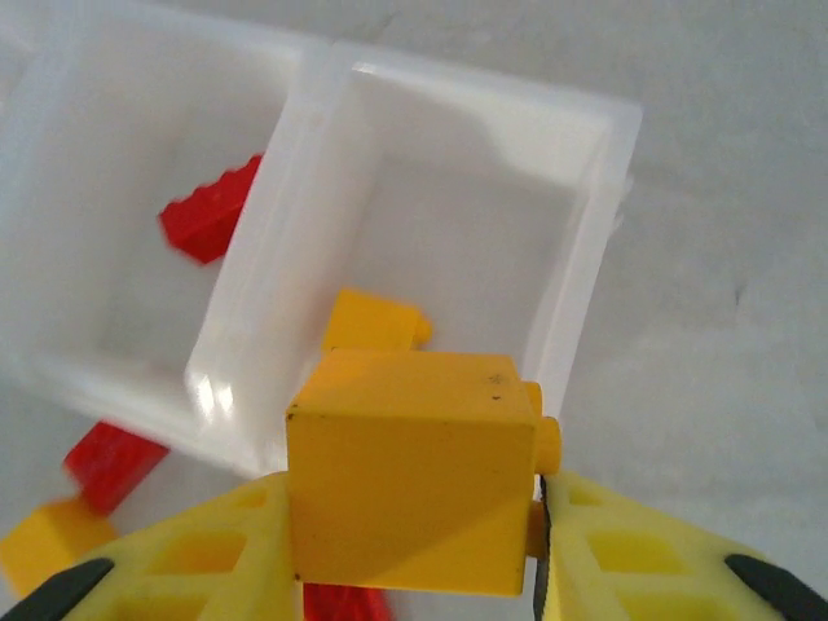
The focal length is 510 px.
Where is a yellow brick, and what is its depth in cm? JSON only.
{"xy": [366, 322], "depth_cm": 22.4}
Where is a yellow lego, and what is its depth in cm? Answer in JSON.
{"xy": [61, 531], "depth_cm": 23.6}
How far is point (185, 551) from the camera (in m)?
0.066
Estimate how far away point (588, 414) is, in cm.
23.9
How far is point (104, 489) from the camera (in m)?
0.247
